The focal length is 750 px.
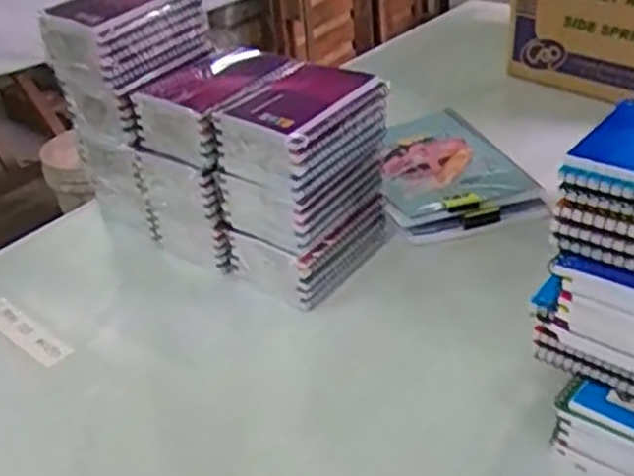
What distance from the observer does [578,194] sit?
0.415 metres

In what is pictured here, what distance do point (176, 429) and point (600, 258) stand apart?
0.340 m

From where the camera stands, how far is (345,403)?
1.809 feet

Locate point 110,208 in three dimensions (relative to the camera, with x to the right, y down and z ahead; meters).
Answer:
(-0.223, -0.032, 0.804)

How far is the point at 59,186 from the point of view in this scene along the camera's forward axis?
7.707 feet

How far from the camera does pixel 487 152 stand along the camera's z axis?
86.4 centimetres

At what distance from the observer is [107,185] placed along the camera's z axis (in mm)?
794

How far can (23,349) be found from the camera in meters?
0.670

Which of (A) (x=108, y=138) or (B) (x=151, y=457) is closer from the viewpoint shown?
(B) (x=151, y=457)

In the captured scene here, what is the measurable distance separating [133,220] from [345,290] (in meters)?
0.249

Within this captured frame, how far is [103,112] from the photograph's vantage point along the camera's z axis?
71.5 centimetres

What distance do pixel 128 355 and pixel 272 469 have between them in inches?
7.93

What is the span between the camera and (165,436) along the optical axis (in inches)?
22.68

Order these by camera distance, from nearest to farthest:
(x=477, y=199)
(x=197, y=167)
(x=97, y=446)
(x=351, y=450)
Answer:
1. (x=351, y=450)
2. (x=97, y=446)
3. (x=197, y=167)
4. (x=477, y=199)

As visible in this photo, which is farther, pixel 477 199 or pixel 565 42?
pixel 565 42

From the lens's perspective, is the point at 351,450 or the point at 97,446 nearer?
the point at 351,450

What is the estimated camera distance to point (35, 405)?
62.9 cm

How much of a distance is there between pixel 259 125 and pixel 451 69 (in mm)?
698

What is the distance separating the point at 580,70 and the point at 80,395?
75.5cm

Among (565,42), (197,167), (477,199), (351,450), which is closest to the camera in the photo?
(351,450)

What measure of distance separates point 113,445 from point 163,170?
10.09 inches

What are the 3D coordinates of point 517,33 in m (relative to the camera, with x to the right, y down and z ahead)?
(0.279, -0.284, 1.040)

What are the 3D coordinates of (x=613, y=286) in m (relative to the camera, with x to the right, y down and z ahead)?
(0.168, 0.028, 0.425)
